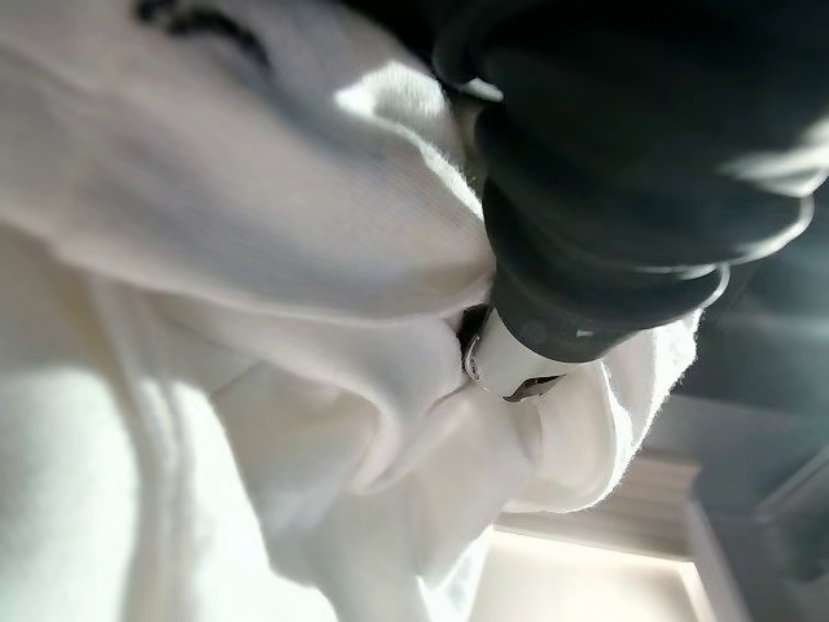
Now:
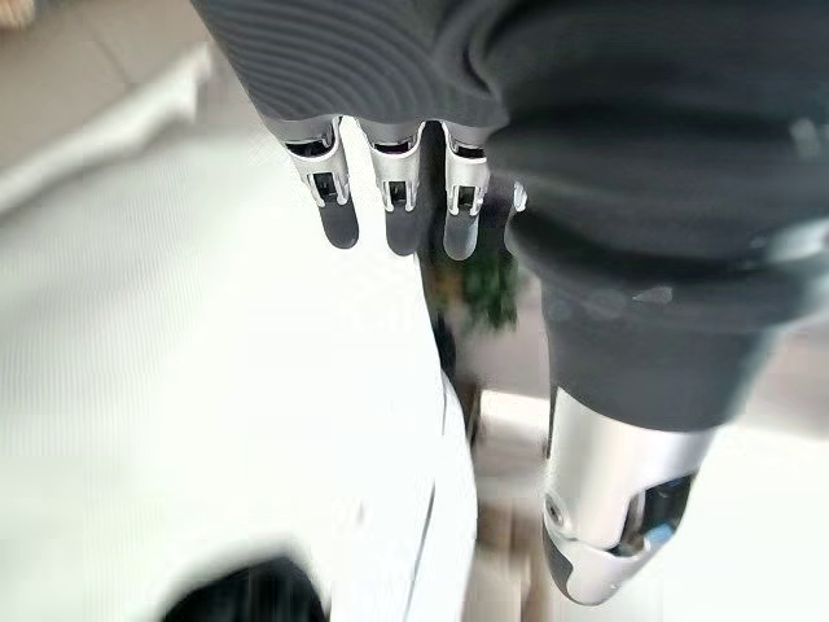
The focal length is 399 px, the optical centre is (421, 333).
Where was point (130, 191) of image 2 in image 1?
out of view
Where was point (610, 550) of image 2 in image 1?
on the gripper
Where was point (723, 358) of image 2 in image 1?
on the gripper
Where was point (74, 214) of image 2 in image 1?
out of view
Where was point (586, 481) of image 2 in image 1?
moved
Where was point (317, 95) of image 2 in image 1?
moved
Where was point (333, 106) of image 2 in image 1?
moved
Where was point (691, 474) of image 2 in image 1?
on the gripper
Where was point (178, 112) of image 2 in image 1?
out of view
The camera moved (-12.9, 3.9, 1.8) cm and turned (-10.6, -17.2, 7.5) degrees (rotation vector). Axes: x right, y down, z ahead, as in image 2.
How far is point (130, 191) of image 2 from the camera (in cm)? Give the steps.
Same point in image 1: out of view, so can't triangulate
Estimated depth ≈ 30.5 cm
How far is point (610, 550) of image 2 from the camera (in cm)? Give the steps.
Same point in image 1: it moves with the camera, so can't triangulate
Estimated depth ≈ 9.4 cm
